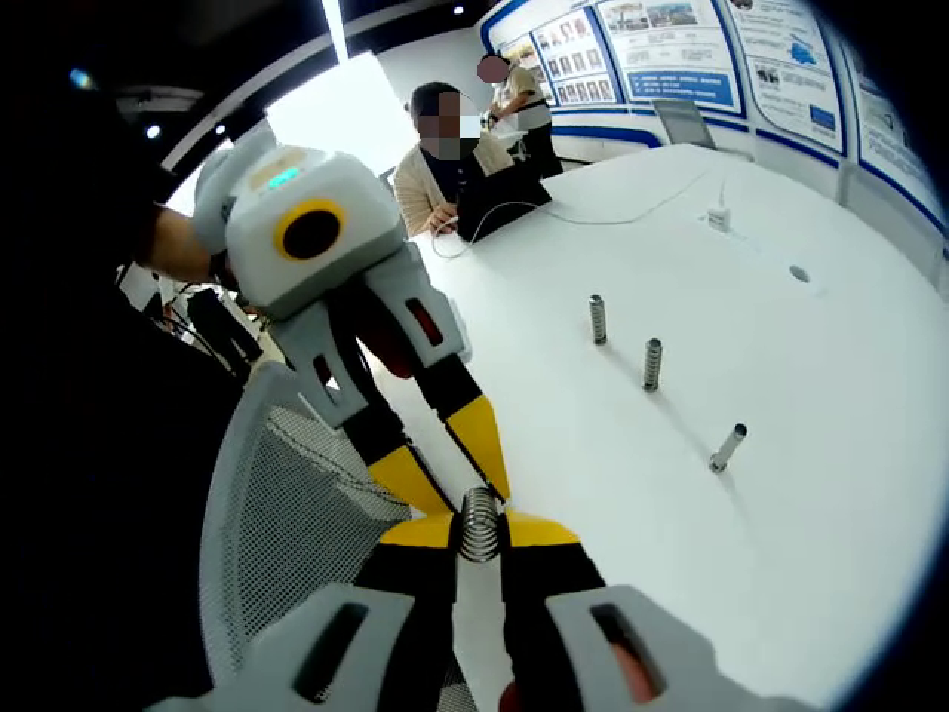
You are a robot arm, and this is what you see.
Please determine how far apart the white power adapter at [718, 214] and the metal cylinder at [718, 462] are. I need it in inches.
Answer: Roughly 16.0 inches.
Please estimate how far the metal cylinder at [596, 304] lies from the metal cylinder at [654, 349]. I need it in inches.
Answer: Roughly 3.1 inches.
